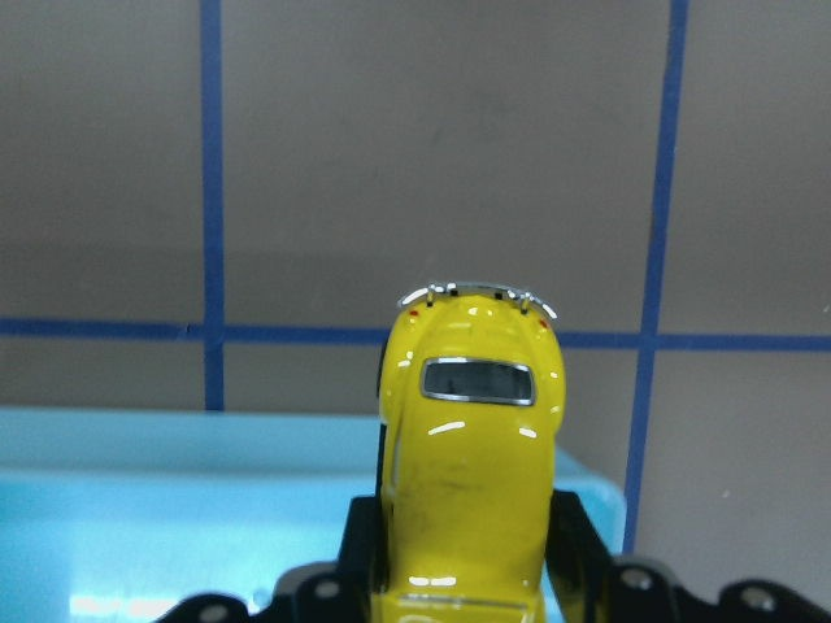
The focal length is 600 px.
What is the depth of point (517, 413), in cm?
14.2
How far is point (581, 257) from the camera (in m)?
0.333
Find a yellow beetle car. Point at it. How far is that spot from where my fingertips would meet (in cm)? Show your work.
Where the fingertips would meet: at (462, 528), depth ~ 16.0 cm
Yellow beetle car: at (471, 386), depth ~ 14.4 cm
Forward = object depth - fingertip depth = 14.4 - 16.0 = -1.6 cm
Right of the fingertips ~ 0.1 cm
Down from the fingertips ~ -4.0 cm
Total distance = sqrt(forward**2 + right**2 + down**2) = sqrt((-1.6)**2 + 0.1**2 + (-4.0)**2) = 4.3 cm
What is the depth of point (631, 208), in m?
0.332
